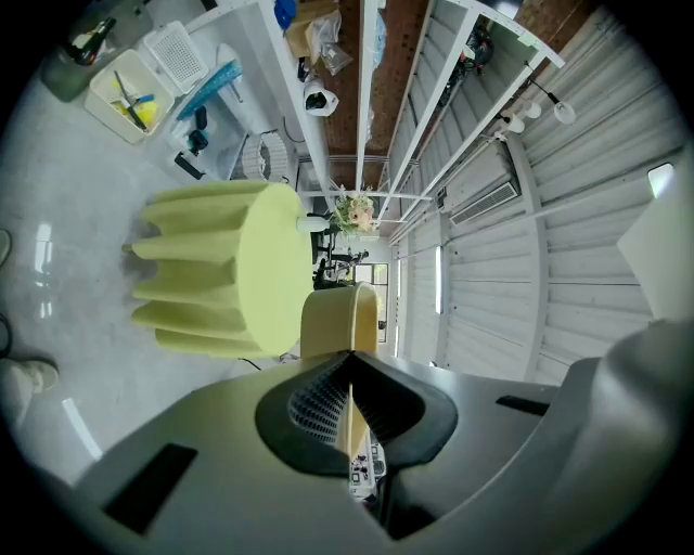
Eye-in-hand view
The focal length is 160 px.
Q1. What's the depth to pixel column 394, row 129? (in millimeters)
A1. 1560 millimeters, roughly.

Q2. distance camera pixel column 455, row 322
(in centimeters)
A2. 286.5 centimeters, roughly.

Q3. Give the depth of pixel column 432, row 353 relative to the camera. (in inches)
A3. 138.5 inches, roughly.

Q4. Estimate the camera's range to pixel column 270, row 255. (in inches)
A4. Around 17.8 inches.

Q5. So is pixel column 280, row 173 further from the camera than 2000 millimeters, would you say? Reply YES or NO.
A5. NO

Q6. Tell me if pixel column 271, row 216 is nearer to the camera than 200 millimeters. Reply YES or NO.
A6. NO

